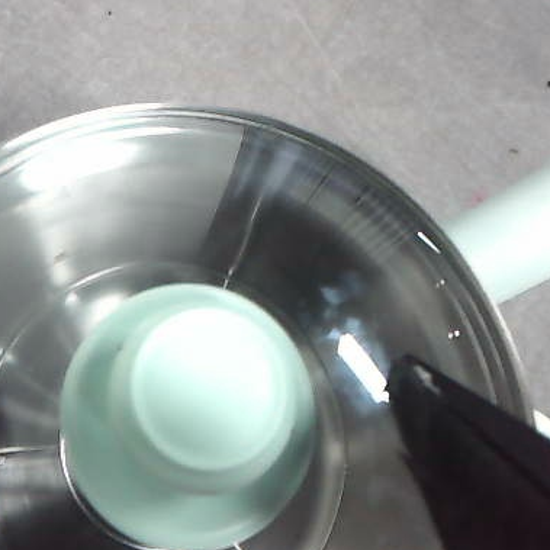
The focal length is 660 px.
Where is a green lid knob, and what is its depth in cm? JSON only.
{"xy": [186, 408], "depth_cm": 10.4}
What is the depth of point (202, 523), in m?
0.116
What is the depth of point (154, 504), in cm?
11.4
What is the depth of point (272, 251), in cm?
19.0
